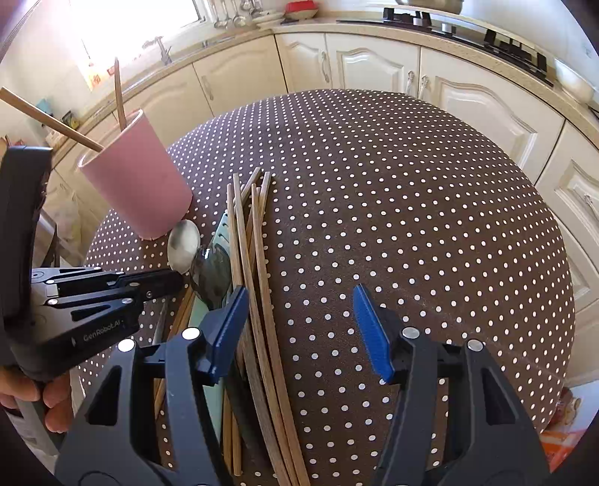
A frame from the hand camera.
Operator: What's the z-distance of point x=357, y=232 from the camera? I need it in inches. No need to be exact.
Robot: About 8 in.
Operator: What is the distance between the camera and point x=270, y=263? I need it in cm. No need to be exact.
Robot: Maybe 20 cm.
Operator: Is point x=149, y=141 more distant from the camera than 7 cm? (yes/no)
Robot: Yes
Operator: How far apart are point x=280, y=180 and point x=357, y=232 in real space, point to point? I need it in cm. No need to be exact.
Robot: Around 10 cm.
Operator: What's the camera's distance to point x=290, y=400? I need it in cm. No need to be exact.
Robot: Estimated at 14 cm.
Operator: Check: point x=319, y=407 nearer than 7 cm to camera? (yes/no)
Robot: No
